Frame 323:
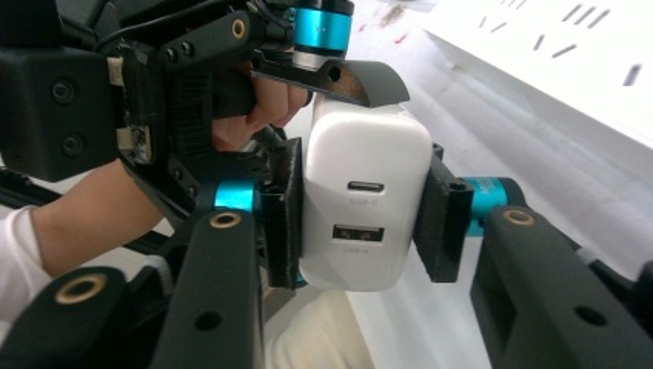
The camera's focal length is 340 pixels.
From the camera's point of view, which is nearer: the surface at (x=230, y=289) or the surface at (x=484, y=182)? The surface at (x=230, y=289).
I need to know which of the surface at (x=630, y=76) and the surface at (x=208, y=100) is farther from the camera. The surface at (x=208, y=100).
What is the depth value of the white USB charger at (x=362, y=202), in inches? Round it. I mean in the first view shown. Roughly 4 inches.
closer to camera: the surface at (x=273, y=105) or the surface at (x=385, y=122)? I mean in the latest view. The surface at (x=385, y=122).
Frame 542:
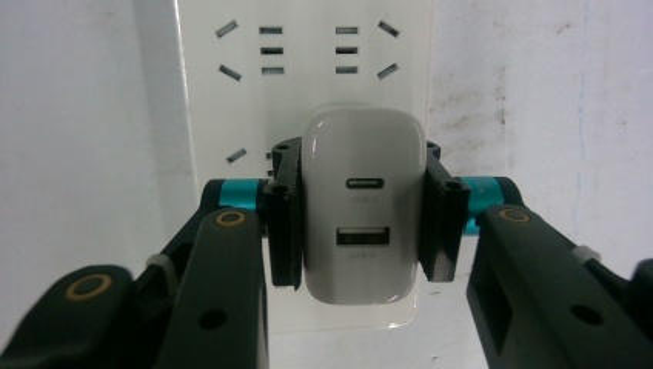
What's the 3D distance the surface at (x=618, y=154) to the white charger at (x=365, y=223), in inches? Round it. Roughly 6 inches.
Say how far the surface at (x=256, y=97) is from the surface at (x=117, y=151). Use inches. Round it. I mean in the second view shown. Roughly 3 inches.
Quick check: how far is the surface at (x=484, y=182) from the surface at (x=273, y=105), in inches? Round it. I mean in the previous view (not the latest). Roughly 5 inches.
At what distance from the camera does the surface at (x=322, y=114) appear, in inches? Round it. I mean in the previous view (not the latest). Roughly 3 inches.
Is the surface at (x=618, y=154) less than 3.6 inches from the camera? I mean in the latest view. No.
